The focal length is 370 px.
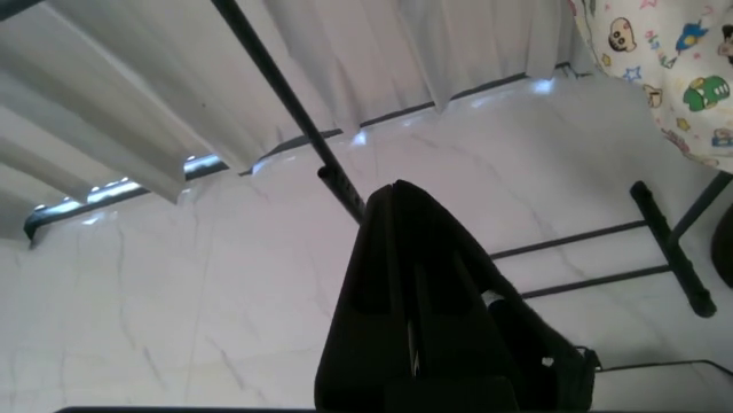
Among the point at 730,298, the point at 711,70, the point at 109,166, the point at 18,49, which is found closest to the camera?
the point at 711,70

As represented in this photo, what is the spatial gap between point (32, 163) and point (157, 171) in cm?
59.7

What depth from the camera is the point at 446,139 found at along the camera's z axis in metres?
1.464

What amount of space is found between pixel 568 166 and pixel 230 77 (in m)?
1.250

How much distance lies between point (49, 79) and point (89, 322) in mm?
1019

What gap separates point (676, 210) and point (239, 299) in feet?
4.827

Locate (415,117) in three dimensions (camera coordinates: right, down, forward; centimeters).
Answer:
(21.2, -38.1, 156.3)

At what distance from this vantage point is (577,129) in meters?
1.293

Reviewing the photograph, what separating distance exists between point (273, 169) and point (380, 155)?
1.678 ft

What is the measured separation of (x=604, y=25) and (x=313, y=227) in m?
1.138

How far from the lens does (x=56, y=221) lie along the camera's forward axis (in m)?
2.020

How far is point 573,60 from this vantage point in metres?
1.352

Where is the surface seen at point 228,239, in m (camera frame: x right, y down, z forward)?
(-0.583, 0.132, 1.587)

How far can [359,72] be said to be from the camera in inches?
56.84

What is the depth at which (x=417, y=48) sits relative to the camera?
130.8cm

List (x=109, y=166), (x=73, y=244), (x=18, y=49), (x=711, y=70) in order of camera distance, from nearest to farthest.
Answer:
1. (x=711, y=70)
2. (x=18, y=49)
3. (x=109, y=166)
4. (x=73, y=244)

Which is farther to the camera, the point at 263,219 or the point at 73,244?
the point at 73,244

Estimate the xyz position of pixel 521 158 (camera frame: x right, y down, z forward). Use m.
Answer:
(0.556, -0.175, 1.314)

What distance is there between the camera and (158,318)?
1.511 metres

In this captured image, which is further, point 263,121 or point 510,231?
point 263,121

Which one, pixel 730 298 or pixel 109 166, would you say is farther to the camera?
pixel 109 166

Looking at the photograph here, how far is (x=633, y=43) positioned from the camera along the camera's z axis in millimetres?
525

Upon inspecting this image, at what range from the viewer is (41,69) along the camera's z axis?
128.1cm
